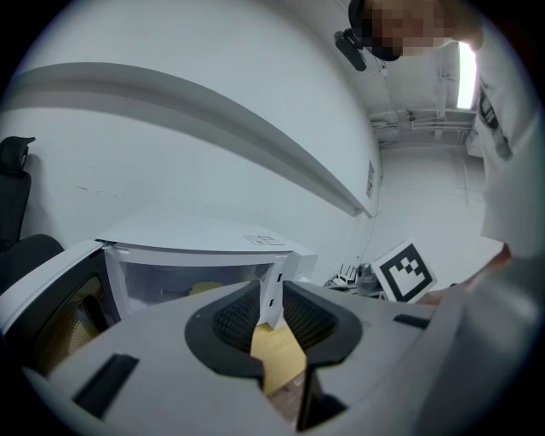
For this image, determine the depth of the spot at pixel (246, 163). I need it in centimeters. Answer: 69.6 centimeters.
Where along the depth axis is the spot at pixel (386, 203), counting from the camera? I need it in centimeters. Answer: Looks like 204.5 centimeters.
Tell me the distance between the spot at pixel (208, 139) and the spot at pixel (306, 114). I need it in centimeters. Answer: It's about 64.4 centimeters.
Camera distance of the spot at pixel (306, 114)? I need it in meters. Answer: About 0.704 meters from the camera.
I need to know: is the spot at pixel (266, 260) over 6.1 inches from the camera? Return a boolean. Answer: True
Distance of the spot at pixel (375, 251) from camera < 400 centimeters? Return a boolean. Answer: True
